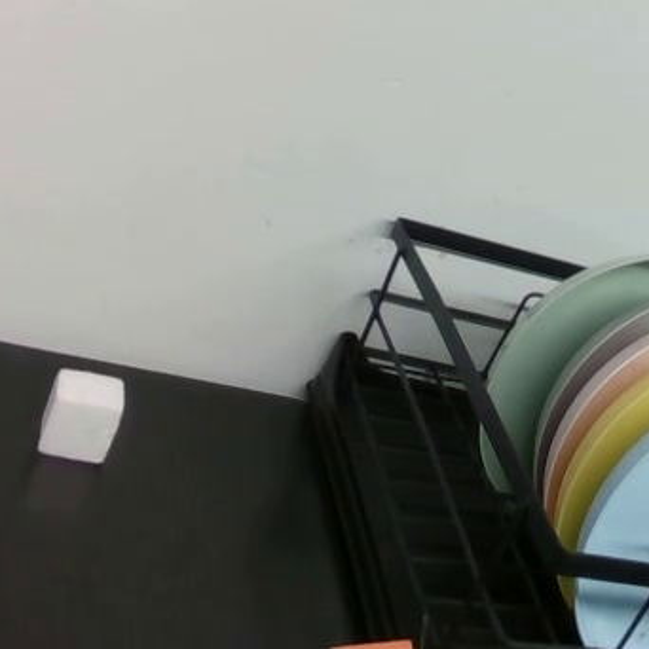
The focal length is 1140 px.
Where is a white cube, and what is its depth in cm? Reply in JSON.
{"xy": [80, 420], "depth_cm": 59.8}
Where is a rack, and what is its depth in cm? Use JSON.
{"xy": [389, 422], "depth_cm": 75.0}
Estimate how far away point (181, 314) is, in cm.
72.4
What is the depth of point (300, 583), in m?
0.595
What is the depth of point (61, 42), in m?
0.636
